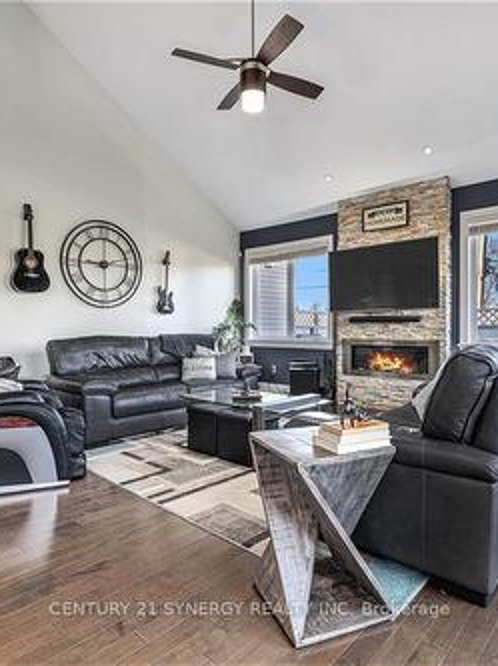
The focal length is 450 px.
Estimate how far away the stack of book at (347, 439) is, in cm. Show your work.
Edge pixels: (314, 440), (391, 435)
Physical span ~ 28.3 cm
Span in pixels = sqrt((391 - 314)**2 + (440 - 435)**2) = 77 px
Depth = focal length * physical span / span in pixels = 450 * 28.3 / 77 = 165.4 cm
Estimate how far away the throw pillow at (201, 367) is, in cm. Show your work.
Edge pixels: (182, 368), (216, 368)
Physical span ~ 39.7 cm
Span in pixels = 216 - 182 = 34 px
Depth = focal length * physical span / span in pixels = 450 * 39.7 / 34 = 525.4 cm
